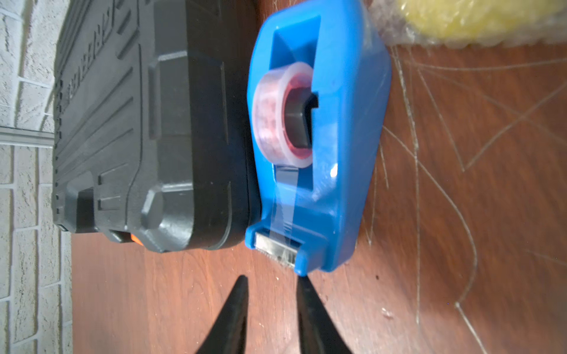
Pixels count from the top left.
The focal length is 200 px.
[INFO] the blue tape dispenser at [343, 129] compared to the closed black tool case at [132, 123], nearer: The blue tape dispenser.
